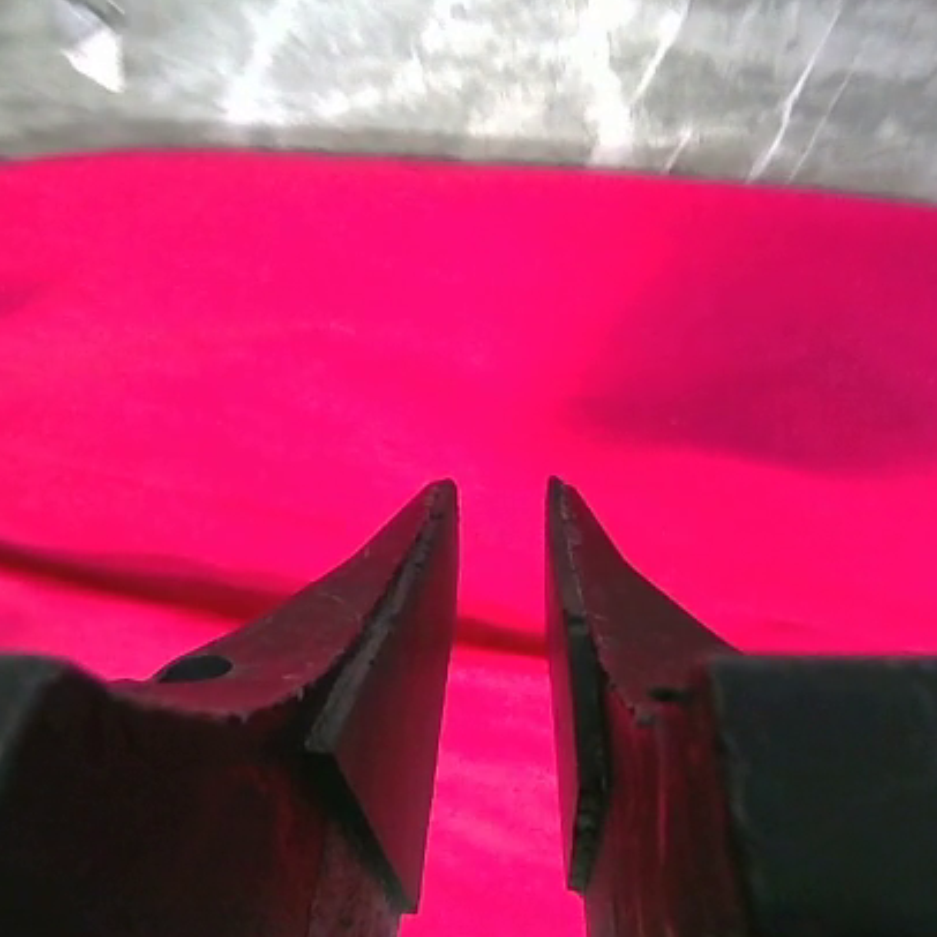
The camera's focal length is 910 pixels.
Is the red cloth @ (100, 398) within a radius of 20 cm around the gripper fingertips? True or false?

True.

